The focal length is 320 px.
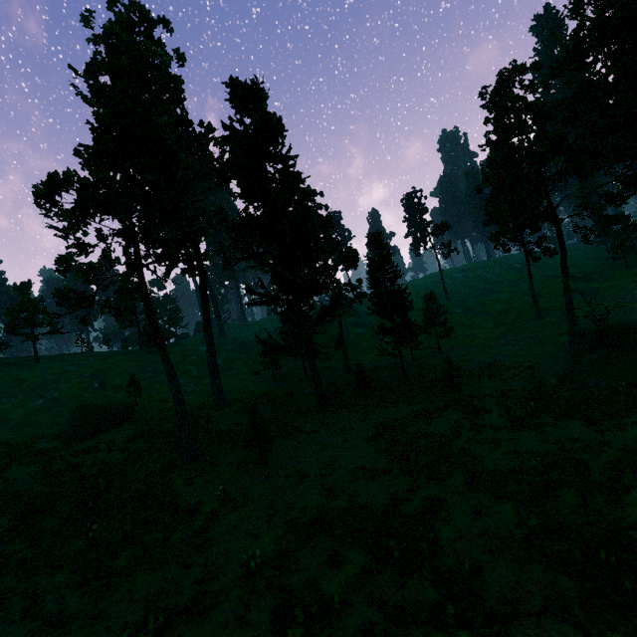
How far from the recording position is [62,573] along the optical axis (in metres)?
12.3

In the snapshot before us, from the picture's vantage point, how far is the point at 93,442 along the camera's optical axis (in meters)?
26.5

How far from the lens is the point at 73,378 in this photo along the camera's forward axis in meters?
43.2

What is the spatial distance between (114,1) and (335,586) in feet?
160

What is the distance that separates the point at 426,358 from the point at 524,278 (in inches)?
1589

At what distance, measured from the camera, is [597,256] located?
221 ft

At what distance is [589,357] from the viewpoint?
2472cm

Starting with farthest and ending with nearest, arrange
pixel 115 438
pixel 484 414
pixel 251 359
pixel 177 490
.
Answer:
pixel 251 359
pixel 115 438
pixel 484 414
pixel 177 490

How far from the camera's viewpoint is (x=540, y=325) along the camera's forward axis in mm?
43656

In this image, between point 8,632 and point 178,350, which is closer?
point 8,632

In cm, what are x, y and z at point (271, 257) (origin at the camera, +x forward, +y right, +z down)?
(2770, -411, -532)

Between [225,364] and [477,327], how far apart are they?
4294 centimetres

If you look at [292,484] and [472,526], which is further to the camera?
[292,484]

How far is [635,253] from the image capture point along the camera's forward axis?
60438 millimetres

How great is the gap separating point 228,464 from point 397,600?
13.9m

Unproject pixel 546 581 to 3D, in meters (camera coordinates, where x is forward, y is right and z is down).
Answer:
(9.08, 6.51, 7.50)

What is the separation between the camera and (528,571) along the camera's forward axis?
950cm

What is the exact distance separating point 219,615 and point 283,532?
3.93 meters

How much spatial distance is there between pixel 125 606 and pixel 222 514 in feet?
16.8

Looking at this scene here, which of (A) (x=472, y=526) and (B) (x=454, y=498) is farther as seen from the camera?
(B) (x=454, y=498)

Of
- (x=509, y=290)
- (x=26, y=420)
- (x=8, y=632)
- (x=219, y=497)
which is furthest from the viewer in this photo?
(x=509, y=290)

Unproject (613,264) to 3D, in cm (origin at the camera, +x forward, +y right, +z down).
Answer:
(6069, 5623, -1034)

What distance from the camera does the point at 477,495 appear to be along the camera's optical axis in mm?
13523
